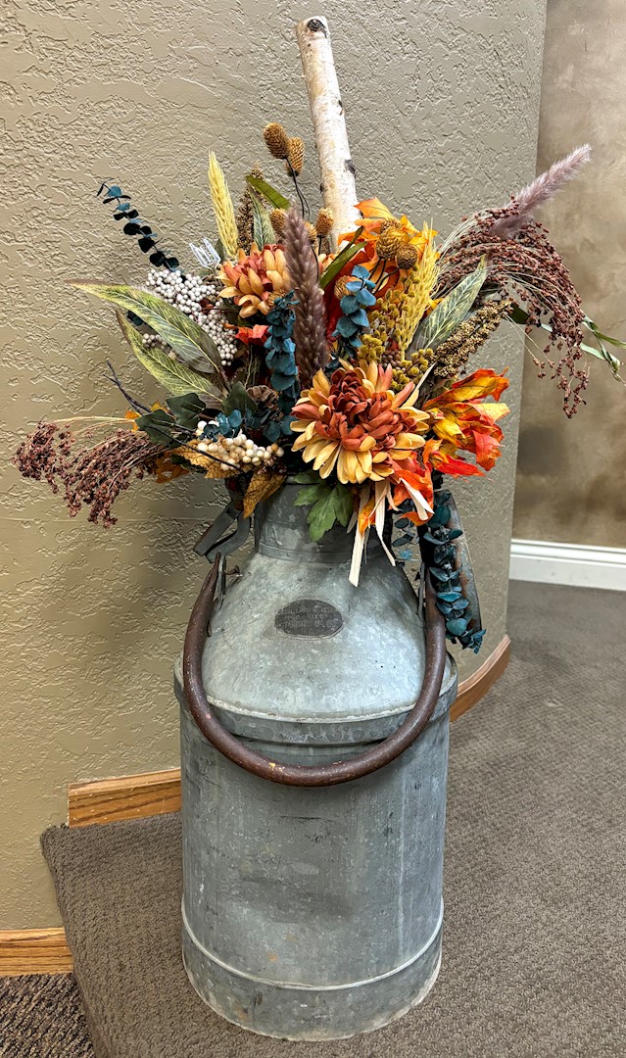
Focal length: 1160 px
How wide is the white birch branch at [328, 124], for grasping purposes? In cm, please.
about 3.8 cm

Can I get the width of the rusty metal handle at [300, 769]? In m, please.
about 0.269 m

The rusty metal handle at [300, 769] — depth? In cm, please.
about 125.2 cm

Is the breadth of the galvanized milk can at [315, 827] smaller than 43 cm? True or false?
true

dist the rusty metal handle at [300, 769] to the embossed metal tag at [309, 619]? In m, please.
about 0.167 m

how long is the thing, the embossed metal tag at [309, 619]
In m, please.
about 0.076 m

